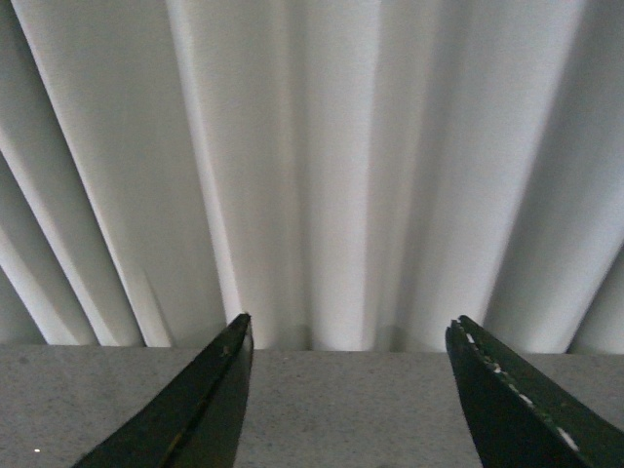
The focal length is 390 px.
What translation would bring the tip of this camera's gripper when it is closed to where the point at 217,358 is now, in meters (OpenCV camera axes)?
(-0.027, 0.002, -0.020)

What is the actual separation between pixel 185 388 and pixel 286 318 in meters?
0.471

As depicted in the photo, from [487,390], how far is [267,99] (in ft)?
1.138

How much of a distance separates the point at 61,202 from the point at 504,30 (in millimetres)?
434

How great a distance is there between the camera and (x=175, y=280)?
485mm

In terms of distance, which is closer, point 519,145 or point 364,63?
point 364,63

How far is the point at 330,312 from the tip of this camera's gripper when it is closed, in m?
0.398

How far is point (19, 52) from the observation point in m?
0.328

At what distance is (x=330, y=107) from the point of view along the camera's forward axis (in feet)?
1.125

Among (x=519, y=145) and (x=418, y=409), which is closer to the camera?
(x=519, y=145)

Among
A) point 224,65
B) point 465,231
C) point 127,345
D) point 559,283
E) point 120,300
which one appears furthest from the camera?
point 127,345

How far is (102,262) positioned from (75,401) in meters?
0.173

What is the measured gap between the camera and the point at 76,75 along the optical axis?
0.324 meters

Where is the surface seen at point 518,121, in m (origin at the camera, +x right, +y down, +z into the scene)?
(0.175, -0.100, 0.327)

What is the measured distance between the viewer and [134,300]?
1.495 ft

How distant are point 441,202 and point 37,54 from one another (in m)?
0.390

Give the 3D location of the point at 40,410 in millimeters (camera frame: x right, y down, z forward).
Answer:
(-321, 204, 454)

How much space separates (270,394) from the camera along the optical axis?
1.531ft

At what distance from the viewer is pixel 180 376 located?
0.246 feet

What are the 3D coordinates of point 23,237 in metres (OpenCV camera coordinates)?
(-0.313, -0.001, 0.417)

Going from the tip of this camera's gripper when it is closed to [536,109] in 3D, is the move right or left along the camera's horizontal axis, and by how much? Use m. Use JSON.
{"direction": "right", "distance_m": 0.175}

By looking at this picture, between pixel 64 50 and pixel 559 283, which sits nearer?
pixel 64 50

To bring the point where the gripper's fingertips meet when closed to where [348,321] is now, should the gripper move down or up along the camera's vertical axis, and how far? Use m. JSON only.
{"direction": "down", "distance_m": 0.080}

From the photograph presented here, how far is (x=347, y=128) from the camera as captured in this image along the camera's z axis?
1.115 ft

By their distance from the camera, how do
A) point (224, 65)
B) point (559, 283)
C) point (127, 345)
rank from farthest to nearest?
point (127, 345), point (559, 283), point (224, 65)

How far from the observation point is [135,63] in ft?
1.143

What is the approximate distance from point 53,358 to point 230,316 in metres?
0.268
